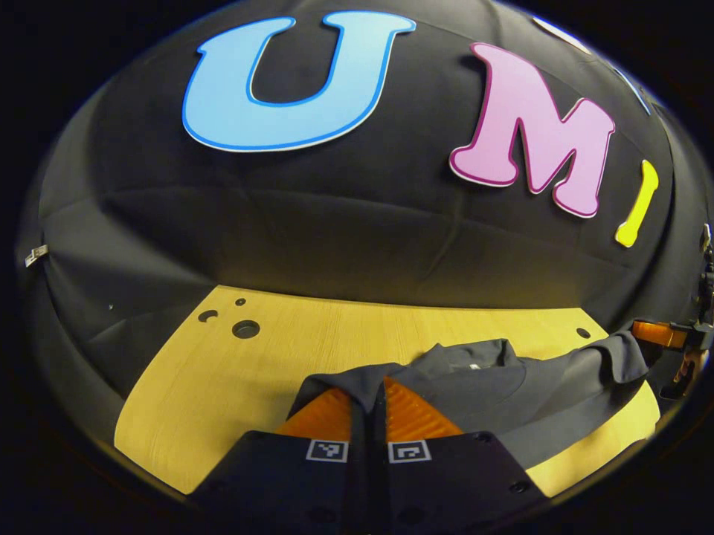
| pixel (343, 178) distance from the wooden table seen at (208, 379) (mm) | 396 |
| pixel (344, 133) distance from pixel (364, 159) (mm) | 51 |
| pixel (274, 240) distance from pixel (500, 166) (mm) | 392 |
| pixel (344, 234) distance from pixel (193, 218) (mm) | 286 |
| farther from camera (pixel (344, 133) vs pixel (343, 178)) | pixel (343, 178) |
